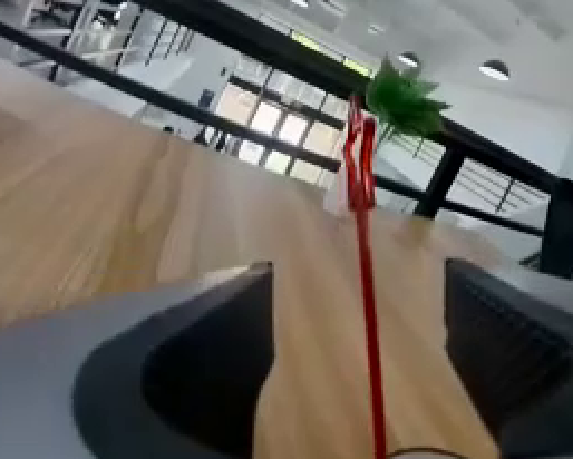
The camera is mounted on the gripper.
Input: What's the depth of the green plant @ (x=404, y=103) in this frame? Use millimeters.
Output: 436
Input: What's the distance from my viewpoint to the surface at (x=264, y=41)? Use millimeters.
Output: 622
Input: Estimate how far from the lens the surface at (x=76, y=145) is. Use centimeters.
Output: 45.9
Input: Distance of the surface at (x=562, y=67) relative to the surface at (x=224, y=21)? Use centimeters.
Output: 618.5
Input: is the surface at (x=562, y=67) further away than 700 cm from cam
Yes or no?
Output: no
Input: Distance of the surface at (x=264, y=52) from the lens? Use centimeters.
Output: 63.9
